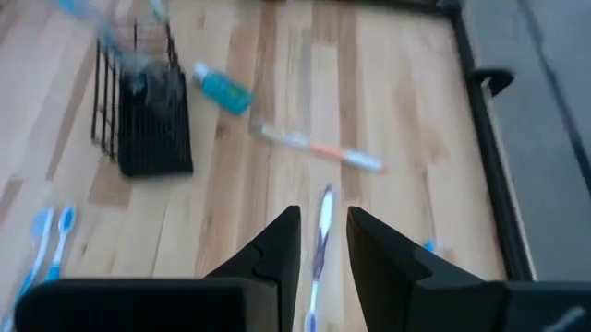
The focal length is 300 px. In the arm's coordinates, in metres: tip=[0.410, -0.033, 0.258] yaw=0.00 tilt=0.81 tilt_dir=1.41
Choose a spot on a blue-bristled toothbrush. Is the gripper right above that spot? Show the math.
Blue-bristled toothbrush: at (327, 206)
Where the gripper would land: (267, 278)
Offset right in the image: about 0.075 m
Offset up in the image: about 0.090 m
Image right, in the arm's axes = (cos(yaw), sin(yaw)) = (cos(0.00), sin(0.00)) = (1.000, 0.000)
Image up, in the arm's axes = (-sin(yaw), cos(yaw)) = (0.000, 1.000)
Move = offset right * image right + offset up * image up = 0.075 * (1.000, 0.000) + 0.090 * (0.000, 1.000) = (0.075, 0.090) m
Goal = tip + move = (0.410, -0.033) + (0.075, 0.090) = (0.485, 0.057) m
Length of the move = sqrt(0.075^2 + 0.090^2) = 0.117 m
Lined up (within 0.02 m)? 0.117 >= 0.02, so no
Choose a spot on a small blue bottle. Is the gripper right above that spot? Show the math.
Small blue bottle: at (231, 95)
Where the gripper would land: (267, 278)
Offset right in the image: about -0.063 m
Offset up in the image: about 0.232 m
Image right, in the arm's axes = (cos(yaw), sin(yaw)) = (cos(0.00), sin(0.00)) = (1.000, 0.000)
Image up, in the arm's axes = (-sin(yaw), cos(yaw)) = (0.000, 1.000)
Move = offset right * image right + offset up * image up = -0.063 * (1.000, 0.000) + 0.232 * (0.000, 1.000) = (-0.063, 0.232) m
Goal = tip + move = (0.410, -0.033) + (-0.063, 0.232) = (0.347, 0.199) m
Length of the move = sqrt((-0.063)^2 + 0.232^2) = 0.240 m
Lined up (within 0.02 m)? 0.240 >= 0.02, so no
